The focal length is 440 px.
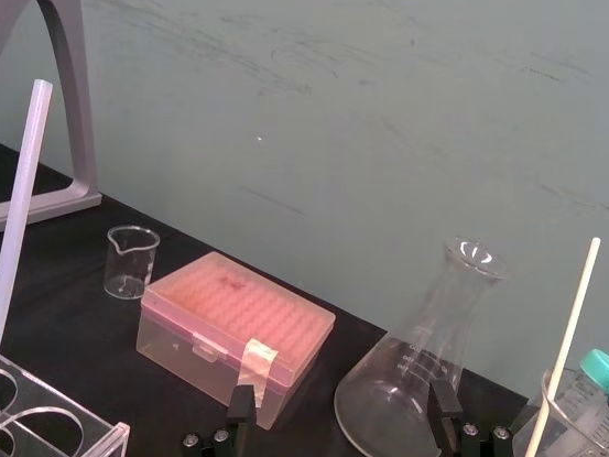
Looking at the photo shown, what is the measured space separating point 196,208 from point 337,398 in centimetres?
55.3

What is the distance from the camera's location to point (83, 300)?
34.1cm

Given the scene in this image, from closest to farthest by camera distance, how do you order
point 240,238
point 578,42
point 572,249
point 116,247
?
point 116,247
point 578,42
point 572,249
point 240,238

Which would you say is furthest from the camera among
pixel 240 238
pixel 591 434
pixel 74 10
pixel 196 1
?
pixel 240 238

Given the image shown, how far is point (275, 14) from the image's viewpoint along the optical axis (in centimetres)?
64.2

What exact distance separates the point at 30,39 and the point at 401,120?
68.4 cm

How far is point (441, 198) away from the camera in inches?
24.87

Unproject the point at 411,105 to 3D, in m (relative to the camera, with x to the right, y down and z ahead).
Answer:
(0.150, -0.173, 0.610)

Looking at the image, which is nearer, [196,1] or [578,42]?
[578,42]

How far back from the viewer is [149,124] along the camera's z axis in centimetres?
77.4

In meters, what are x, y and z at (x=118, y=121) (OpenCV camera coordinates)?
(-0.335, -0.192, 0.796)

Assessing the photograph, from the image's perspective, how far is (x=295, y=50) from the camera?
646 mm

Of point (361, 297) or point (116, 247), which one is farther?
point (361, 297)

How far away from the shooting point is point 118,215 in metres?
0.470

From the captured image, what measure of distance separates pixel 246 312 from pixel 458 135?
0.432m

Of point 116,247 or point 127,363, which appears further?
point 116,247

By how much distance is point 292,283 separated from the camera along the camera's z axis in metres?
0.768

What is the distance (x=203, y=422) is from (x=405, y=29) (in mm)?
540

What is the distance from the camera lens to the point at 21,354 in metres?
0.281

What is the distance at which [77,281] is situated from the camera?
359 mm

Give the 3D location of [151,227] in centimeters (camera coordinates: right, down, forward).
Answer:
(-16.4, -0.1, 47.1)

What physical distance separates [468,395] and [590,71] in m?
0.425

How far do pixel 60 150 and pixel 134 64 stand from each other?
0.816 ft
